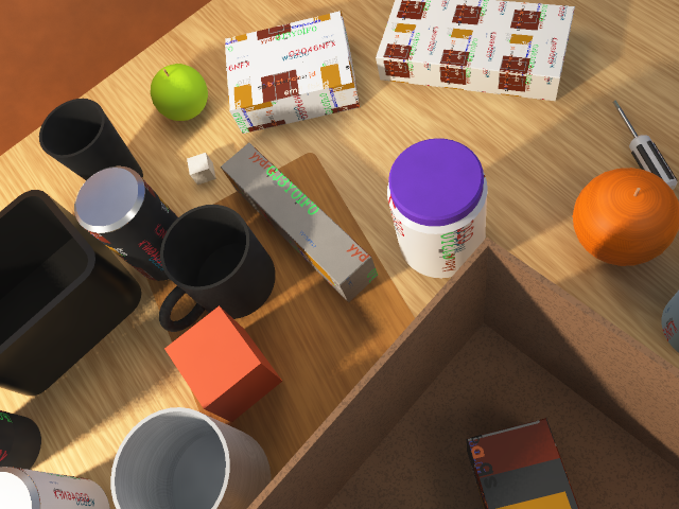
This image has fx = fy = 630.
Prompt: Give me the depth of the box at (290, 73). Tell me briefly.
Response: Its depth is about 66.8 cm.

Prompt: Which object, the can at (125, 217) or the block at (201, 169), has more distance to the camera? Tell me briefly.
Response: It would be the block.

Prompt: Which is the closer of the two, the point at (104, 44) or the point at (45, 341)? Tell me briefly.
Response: The point at (45, 341) sits closer.

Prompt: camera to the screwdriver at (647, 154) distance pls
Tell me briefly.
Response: About 58.2 cm.

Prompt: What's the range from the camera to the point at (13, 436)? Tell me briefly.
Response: I'd say 56.4 cm.

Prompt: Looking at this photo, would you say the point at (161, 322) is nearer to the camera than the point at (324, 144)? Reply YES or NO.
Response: YES

